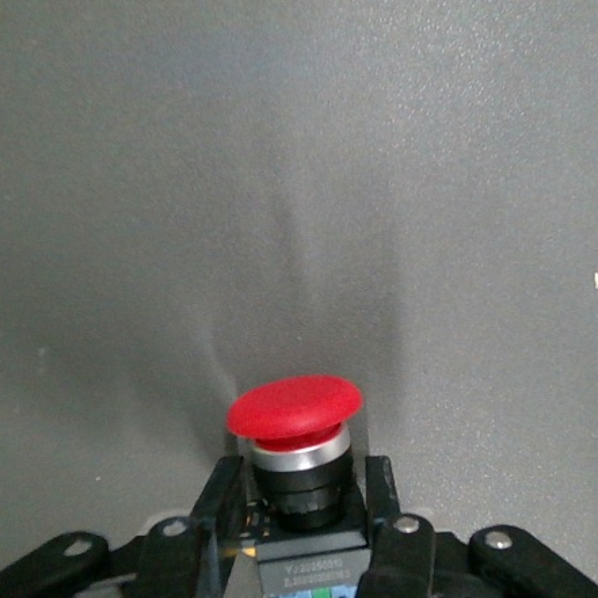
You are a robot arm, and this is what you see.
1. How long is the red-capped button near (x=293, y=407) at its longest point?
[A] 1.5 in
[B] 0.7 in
[A]
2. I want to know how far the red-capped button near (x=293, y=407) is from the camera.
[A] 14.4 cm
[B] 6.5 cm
[A]
